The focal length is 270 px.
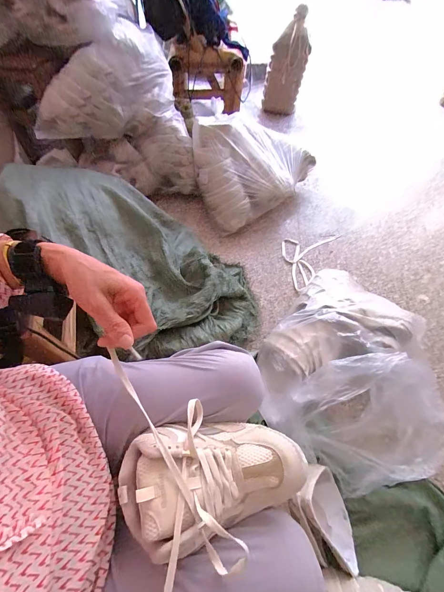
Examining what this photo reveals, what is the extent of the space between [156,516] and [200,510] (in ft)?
0.147

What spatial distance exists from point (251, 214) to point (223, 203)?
0.117 metres

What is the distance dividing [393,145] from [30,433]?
5.925ft

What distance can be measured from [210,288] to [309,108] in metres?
1.321

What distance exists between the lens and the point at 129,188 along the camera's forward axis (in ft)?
3.033

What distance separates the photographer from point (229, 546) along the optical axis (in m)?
0.282

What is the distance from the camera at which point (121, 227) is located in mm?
835

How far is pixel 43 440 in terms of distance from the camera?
277 mm

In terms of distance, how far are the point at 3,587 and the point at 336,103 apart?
1.982 m

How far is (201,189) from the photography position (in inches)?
40.73

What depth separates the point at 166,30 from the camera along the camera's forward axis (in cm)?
114.9

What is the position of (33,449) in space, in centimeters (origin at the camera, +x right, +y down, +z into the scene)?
(-20.3, 16.5, 26.4)

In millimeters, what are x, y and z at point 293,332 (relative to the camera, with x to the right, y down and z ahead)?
(180, 97, 720)

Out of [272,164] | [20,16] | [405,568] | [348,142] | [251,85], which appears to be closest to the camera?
[405,568]

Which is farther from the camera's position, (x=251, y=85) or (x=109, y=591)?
(x=251, y=85)

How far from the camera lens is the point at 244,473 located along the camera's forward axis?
30.1 centimetres

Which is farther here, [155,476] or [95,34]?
[95,34]

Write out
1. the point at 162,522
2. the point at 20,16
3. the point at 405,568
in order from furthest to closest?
the point at 20,16 → the point at 405,568 → the point at 162,522

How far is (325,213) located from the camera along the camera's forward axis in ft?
3.917

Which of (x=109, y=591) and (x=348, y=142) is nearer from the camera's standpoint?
(x=109, y=591)

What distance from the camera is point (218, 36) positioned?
1156 millimetres

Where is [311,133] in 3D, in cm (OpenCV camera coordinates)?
(45.1, -84.2, 149.6)

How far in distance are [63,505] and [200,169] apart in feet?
3.325
